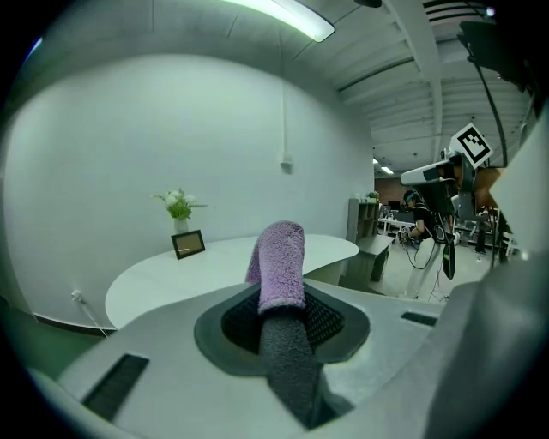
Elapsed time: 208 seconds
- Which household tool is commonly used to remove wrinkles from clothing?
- A clothes iron
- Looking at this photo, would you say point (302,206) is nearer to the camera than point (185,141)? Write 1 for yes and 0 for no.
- 0
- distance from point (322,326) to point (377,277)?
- Roughly 247.1cm.
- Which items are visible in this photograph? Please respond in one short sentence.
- A white table, a vase of flowers, a picture frame, a purple cloth-like covering, a ceiling light and some equipment are visible.
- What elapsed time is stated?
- 208 seconds
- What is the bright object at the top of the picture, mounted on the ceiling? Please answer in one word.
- Light
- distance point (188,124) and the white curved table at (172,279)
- Roughly 83.2cm.
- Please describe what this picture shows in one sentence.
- The picture shows a wide-angle view of a white-walled indoor workspace, with a purple fuzzy object in the foreground, a curved white table behind it and equipment to the right.
